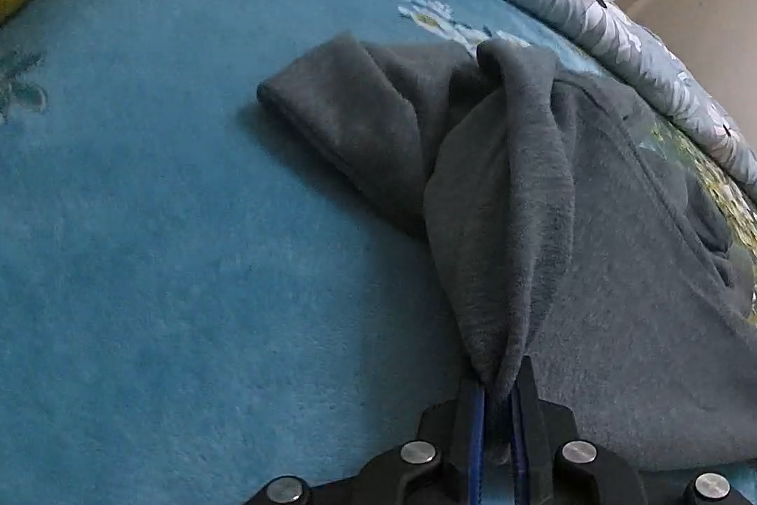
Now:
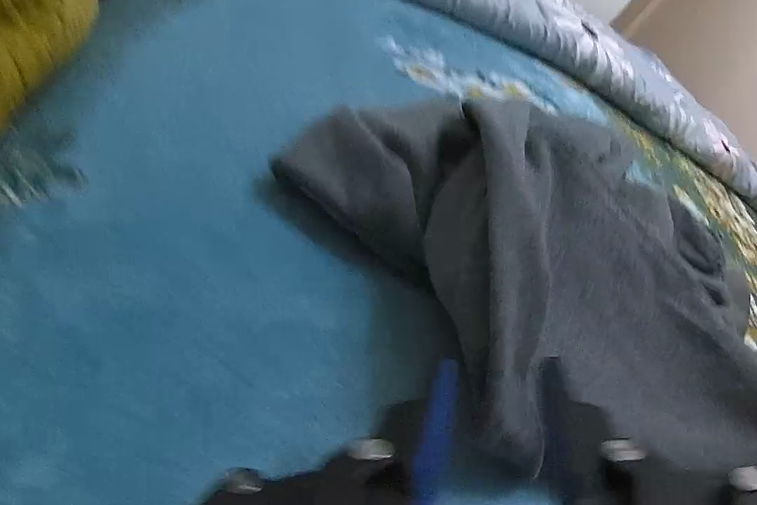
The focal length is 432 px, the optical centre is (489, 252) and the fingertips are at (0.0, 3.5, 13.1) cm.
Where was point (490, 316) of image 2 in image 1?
[507, 281]
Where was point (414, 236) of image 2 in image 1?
[414, 182]
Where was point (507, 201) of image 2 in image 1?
[532, 152]
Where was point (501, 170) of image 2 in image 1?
[525, 117]
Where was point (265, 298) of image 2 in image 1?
[237, 240]
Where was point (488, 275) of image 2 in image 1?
[506, 234]
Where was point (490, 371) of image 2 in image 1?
[505, 345]
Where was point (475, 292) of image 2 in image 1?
[486, 251]
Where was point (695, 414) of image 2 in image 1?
[719, 403]
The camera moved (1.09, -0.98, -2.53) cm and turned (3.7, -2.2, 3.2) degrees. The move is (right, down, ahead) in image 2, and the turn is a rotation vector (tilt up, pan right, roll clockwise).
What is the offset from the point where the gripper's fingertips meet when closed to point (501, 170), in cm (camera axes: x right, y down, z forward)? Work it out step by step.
Match in image 1: (525, 117)
Lens distortion: too large to triangulate
Depth by eye ≈ 19.5 cm
Right of the camera = (x - centre x) × depth / focal length = (501 - 489) × 19.5 / 432 = 0.5 cm
Down from the camera = (y - centre y) × depth / focal length = (170 - 252) × 19.5 / 432 = -3.7 cm
Offset = (right, down, depth) - fingertips = (0.5, -3.7, 19.5) - (0.0, 3.5, 13.1) = (0.5, -7.2, 6.4) cm
Is that point where the fingertips would close? no
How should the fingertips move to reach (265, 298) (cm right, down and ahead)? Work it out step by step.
Match in image 1: (237, 240)
Lens distortion: too large to triangulate
Depth by eye ≈ 15.7 cm
Right of the camera ≈ -9.0 cm
Down from the camera ≈ 1.8 cm
Offset = (right, down, depth) - fingertips = (-9.0, 1.8, 15.7) - (0.0, 3.5, 13.1) = (-9.0, -1.7, 2.6) cm
Is that point where the fingertips would close? no
